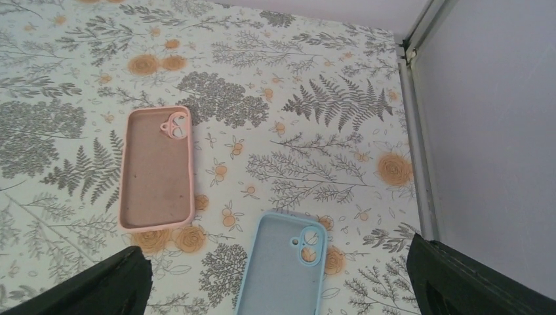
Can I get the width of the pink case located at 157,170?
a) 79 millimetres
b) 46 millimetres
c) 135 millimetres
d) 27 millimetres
a) 79 millimetres
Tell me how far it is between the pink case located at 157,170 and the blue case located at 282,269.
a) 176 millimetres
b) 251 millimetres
a) 176 millimetres
